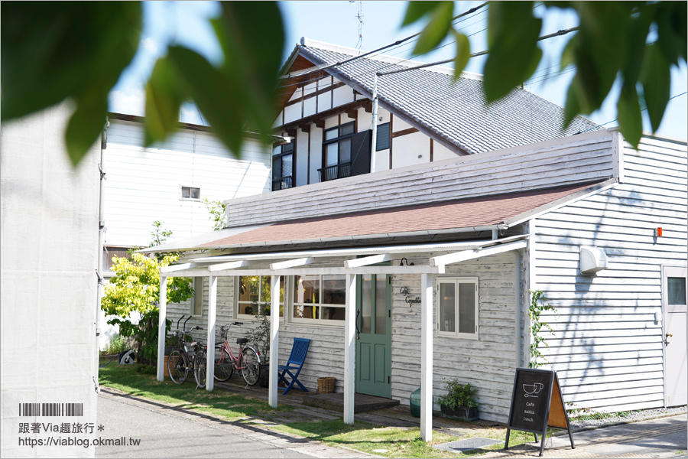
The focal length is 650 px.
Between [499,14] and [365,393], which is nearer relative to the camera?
[499,14]

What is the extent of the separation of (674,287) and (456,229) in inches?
170

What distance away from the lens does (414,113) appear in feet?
56.7

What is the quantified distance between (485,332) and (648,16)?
8.49 meters

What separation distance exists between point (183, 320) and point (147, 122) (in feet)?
56.4

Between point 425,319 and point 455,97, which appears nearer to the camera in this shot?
point 425,319

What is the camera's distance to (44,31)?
62 cm

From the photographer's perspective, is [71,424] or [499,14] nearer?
[499,14]

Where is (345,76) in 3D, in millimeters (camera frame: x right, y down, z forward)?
(58, -4589, 19641)

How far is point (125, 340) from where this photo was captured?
62.8ft

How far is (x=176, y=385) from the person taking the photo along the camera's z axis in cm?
1307

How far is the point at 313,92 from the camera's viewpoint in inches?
869

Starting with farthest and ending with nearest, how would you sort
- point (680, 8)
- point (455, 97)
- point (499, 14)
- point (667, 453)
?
point (455, 97)
point (667, 453)
point (680, 8)
point (499, 14)

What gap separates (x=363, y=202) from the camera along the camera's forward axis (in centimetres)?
1345

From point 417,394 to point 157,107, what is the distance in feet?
30.8

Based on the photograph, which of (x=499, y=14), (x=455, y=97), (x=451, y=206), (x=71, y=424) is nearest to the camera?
(x=499, y=14)

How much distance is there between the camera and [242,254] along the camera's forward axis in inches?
564

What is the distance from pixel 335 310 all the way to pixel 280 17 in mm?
11798

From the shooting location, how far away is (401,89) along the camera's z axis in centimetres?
1980

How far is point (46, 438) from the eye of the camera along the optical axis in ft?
14.7

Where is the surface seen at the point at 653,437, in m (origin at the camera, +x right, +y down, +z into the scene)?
(3.88, 2.60, 8.18)

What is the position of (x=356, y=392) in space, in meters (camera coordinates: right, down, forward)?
(0.22, 2.90, 11.64)

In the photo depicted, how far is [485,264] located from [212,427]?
4516mm
